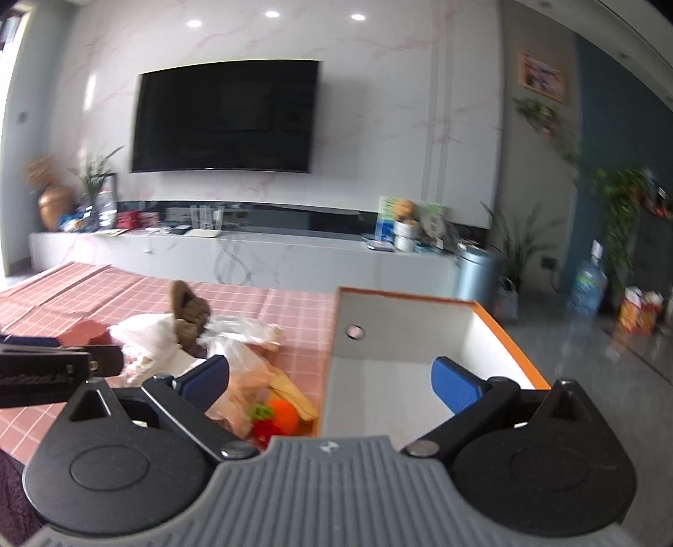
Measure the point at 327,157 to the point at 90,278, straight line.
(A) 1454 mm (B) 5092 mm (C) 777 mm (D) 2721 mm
(A) 1454 mm
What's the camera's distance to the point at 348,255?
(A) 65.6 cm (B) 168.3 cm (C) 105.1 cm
(B) 168.3 cm
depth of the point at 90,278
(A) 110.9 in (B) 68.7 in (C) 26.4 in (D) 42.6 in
(C) 26.4 in
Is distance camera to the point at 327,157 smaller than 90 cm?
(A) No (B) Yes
(A) No
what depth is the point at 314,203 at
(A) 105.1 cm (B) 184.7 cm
(B) 184.7 cm
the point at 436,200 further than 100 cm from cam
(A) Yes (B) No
(A) Yes
